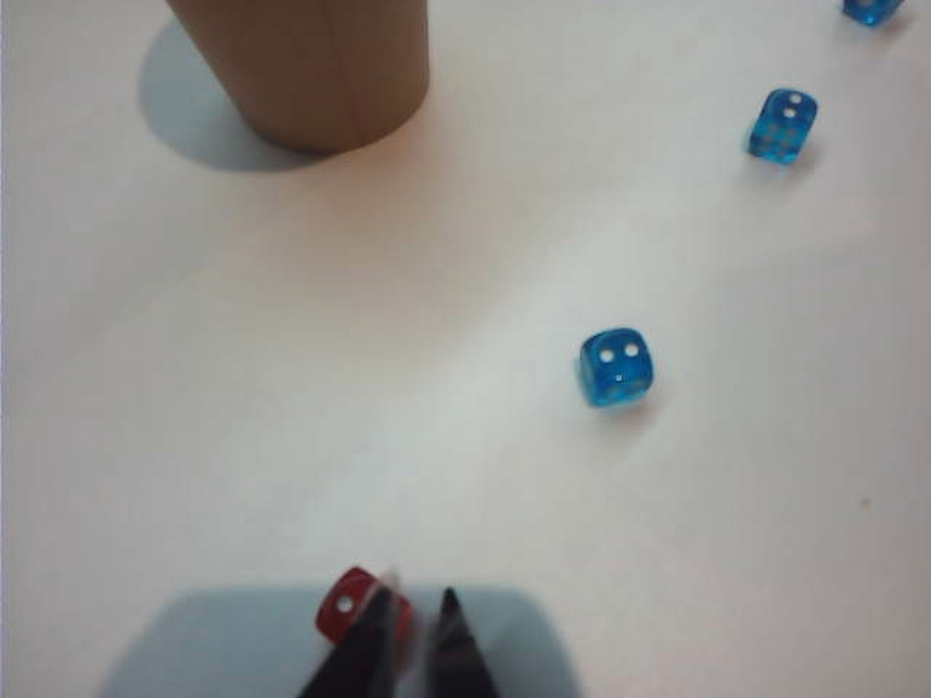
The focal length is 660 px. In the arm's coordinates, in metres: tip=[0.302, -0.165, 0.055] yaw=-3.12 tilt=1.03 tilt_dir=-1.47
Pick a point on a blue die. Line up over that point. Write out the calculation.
Blue die: at (616, 365)
Going straight down, the gripper lands at: (441, 635)
Offset right in the image ≈ 0.033 m
Offset up in the image ≈ 0.045 m
Image right, in the arm's axes = (cos(yaw), sin(yaw)) = (cos(-3.12), sin(-3.12)) = (-1.000, -0.022)
Image up, in the arm's axes = (-sin(yaw), cos(yaw)) = (0.022, -1.000)
Move = offset right * image right + offset up * image up = 0.033 * (-1.000, -0.022) + 0.045 * (0.022, -1.000) = (-0.032, -0.046) m
Goal = tip + move = (0.302, -0.165) + (-0.032, -0.046) = (0.270, -0.211) m
Length of the move = sqrt((-0.032)^2 + (-0.046)^2) = 0.056 m
Lined up before the move (within 0.02 m)? 0.056 >= 0.02, so no
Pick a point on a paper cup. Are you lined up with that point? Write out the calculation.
Paper cup: at (314, 66)
Going straight down, the gripper lands at: (441, 635)
Offset right in the image ≈ -0.025 m
Offset up in the image ≈ 0.107 m
Image right, in the arm's axes = (cos(yaw), sin(yaw)) = (cos(-3.12), sin(-3.12)) = (-1.000, -0.022)
Image up, in the arm's axes = (-sin(yaw), cos(yaw)) = (0.022, -1.000)
Move = offset right * image right + offset up * image up = -0.025 * (-1.000, -0.022) + 0.107 * (0.022, -1.000) = (0.027, -0.106) m
Goal = tip + move = (0.302, -0.165) + (0.027, -0.106) = (0.329, -0.271) m
Length of the move = sqrt(0.027^2 + (-0.106)^2) = 0.109 m
Lined up (within 0.02 m)? 0.109 >= 0.02, so no
